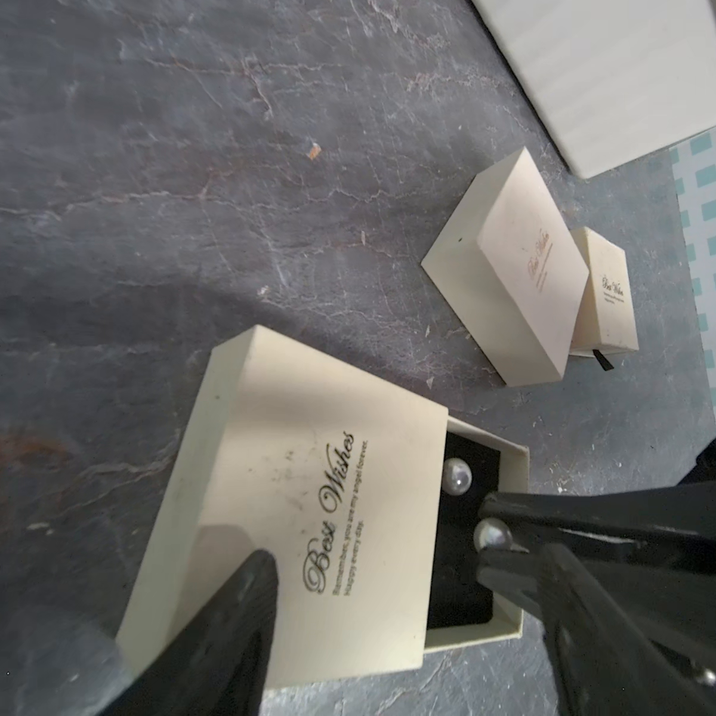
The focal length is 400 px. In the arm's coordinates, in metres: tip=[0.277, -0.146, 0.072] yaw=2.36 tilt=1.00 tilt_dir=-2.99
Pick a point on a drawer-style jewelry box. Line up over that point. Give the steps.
Drawer-style jewelry box: at (322, 495)
Spot straight below the gripper: (341, 557)
Error right in the picture ~ -0.008 m
Error up in the picture ~ 0.016 m
Picture right, in the arm's axes = (cos(yaw), sin(yaw)) = (cos(2.36), sin(2.36)) = (-0.710, 0.704)
Picture up, in the arm's axes = (-sin(yaw), cos(yaw)) = (-0.704, -0.710)
Move = error right * picture right + error up * picture up = -0.008 * (-0.710, 0.704) + 0.016 * (-0.704, -0.710) = (-0.006, -0.017) m
New position = tip + move = (0.277, -0.146) + (-0.006, -0.017) = (0.271, -0.163) m
Length of the move = sqrt((-0.006)**2 + (-0.017)**2) = 0.018 m
Lined up before the move (within 0.02 m)? 0.018 < 0.02, so yes
